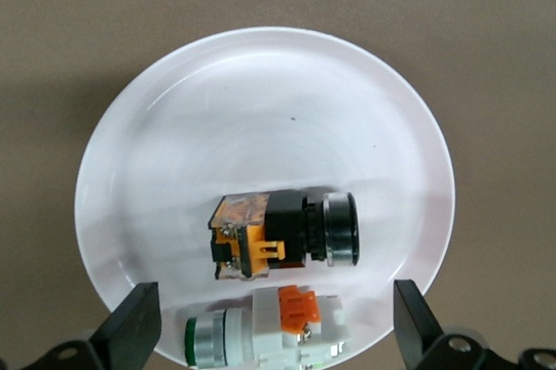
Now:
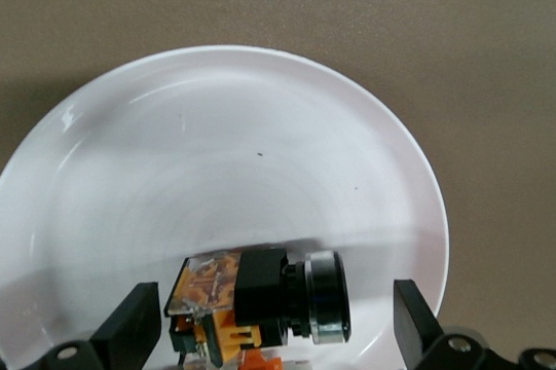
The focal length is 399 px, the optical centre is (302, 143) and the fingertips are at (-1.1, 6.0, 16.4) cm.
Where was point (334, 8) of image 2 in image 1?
out of view
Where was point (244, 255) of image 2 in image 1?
[272, 195]
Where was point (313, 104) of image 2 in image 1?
[337, 75]
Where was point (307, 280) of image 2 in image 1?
[325, 214]
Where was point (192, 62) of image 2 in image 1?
[236, 42]
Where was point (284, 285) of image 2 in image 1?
[305, 215]
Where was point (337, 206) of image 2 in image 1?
[358, 160]
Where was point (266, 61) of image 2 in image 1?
[297, 38]
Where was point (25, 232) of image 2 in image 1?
[104, 188]
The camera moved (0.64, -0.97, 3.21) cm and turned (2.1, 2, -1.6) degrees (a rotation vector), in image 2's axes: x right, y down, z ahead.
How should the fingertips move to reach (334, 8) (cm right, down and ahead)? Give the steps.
Same point in image 1: out of view, so can't triangulate
Depth ≈ 16.4 cm
Right of the camera = (x - centre x) * depth / focal length = (334 - 302) * 16.4 / 399 = 1.3 cm
Down from the camera = (y - centre y) * depth / focal length = (8 - 143) * 16.4 / 399 = -5.5 cm
From the fingertips = (right, down, depth) - fingertips = (1.3, -5.5, 16.4) - (-1.1, 6.0, 16.4) = (2.4, -11.5, 0.0) cm
Is that point where the fingertips would close? no
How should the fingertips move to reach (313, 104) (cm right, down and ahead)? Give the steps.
Same point in image 1: (337, 75)
Lens distortion: small
Corrected for the turn = (337, 75) rotated by (-2.1, -2, 1.6) degrees = (325, 91)
Disparity in y = 91 - 104 = -13 px
Pixels from centre = 91 - 143 = -52 px
Depth = (focal length * move down - pixels from centre * move ahead) / disparity = (399 * (-0.97) - (-52) * 3.21) / (-13) = (-387.03 - (-166.92)) / (-13) = -220.11 / (-13) = 16.9 cm
Right of the camera = (x - centre x) * depth / focal length = (313 - 302) * 16.9 / 399 = 0.5 cm
Down from the camera = (y - centre y) * depth / focal length = (104 - 143) * 16.9 / 399 = -1.7 cm
From the fingertips = (right, down, depth) - fingertips = (0.5, -1.7, 16.9) - (-1.1, 6.0, 16.4) = (1.6, -7.7, 0.5) cm
Is that point where the fingertips would close? no
